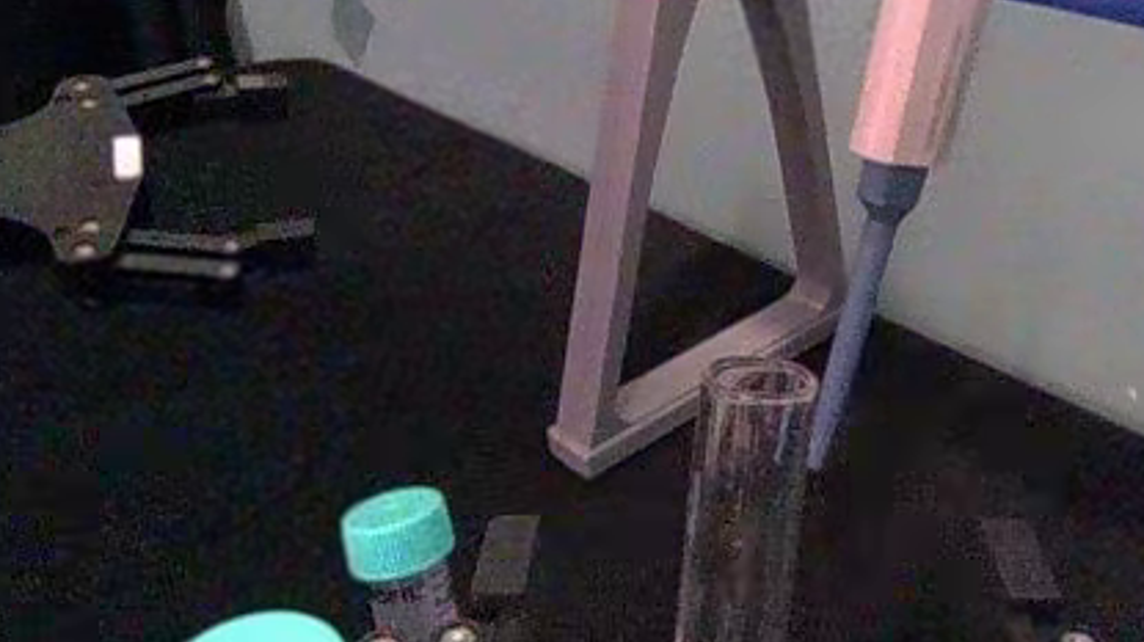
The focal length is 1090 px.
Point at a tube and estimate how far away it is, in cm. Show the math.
Position in the image: (742, 568)
Endpoints: (683, 564), (793, 576)
Apparent span = √((793 - 683)² + (576 - 564)²) = 111 px
True span ≈ 1.6 cm
Depth = focal length × true span / apparent span = 1090 × 1.6 / 111 = 15.7 cm
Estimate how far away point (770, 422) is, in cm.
15.1
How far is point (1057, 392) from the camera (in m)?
0.469
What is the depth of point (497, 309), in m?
0.529
